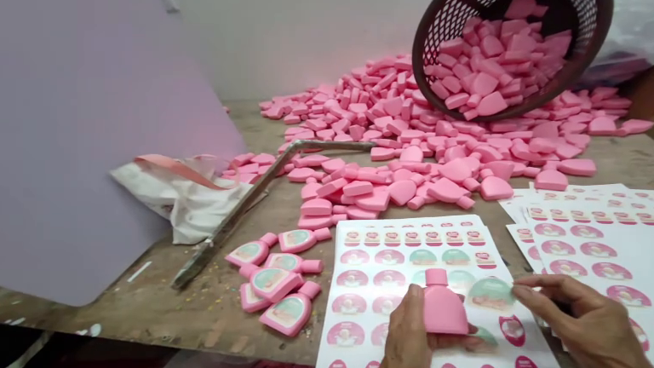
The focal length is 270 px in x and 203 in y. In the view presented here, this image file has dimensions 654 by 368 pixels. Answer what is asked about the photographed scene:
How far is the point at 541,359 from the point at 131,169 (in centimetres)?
65.0

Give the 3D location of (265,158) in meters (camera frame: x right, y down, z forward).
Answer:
(-0.162, -0.088, 0.786)

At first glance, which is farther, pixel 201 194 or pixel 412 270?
pixel 201 194

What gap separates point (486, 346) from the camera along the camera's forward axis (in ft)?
0.769

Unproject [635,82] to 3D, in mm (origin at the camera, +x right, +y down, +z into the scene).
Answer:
(800, -355, 651)

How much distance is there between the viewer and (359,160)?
2.436ft

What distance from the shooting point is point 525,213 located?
42.4cm

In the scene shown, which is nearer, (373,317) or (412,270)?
(373,317)

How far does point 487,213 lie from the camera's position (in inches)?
17.94

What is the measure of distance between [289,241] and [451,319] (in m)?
0.293

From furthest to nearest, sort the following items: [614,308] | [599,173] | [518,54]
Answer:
[518,54], [599,173], [614,308]

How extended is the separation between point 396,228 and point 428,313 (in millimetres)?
208

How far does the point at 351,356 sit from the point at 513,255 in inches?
11.94

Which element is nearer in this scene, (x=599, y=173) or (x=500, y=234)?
(x=500, y=234)

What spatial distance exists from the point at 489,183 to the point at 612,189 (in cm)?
23.8

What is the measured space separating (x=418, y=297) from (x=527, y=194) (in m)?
0.407

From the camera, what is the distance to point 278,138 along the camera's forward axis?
0.906 metres

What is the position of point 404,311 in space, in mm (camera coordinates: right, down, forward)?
(77, 172, 238)

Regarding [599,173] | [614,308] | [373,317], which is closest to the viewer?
[614,308]

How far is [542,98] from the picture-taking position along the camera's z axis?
57.7 centimetres

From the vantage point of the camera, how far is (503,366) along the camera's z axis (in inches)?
8.39

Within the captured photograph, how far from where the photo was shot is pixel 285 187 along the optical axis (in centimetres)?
65.4

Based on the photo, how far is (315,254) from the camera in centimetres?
44.2
